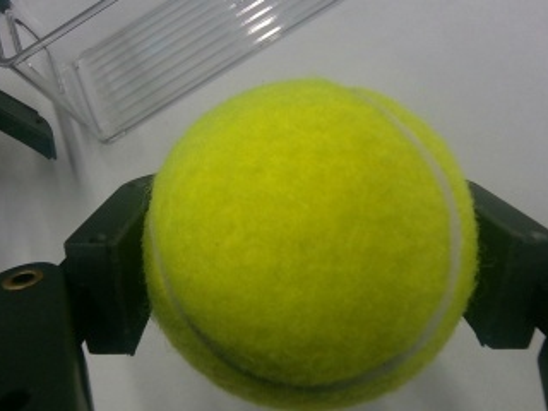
In camera coordinates, the table at pixel (523, 95) has a depth of 180 mm.
Comparing pixel (185, 38) and the tennis ball at pixel (309, 238), the more distant object is pixel (185, 38).
Of pixel (500, 208) and pixel (160, 124), nearest the camera position is pixel (500, 208).
Pixel (509, 353) appears at a camera distance of 139 mm.
Looking through the camera, pixel (470, 377) is about 139 mm away.
The distance from the camera to pixel (327, 55) is 220 mm.
